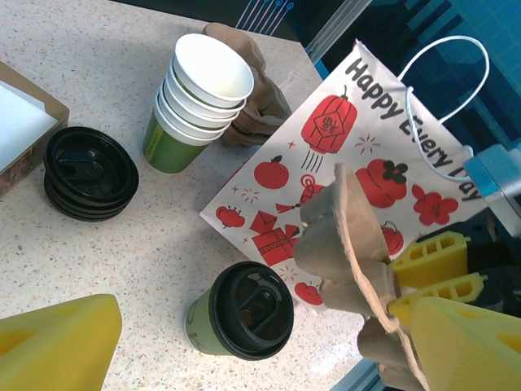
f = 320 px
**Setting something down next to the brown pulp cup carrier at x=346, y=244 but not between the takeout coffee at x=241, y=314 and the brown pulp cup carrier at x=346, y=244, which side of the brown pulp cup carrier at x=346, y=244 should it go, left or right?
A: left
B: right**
B

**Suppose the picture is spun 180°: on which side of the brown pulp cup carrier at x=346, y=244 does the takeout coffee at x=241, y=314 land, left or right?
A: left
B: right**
B

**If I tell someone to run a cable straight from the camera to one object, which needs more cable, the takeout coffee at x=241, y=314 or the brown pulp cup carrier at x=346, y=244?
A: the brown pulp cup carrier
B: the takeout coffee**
B

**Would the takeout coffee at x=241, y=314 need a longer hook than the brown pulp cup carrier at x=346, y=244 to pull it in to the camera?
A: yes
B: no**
A

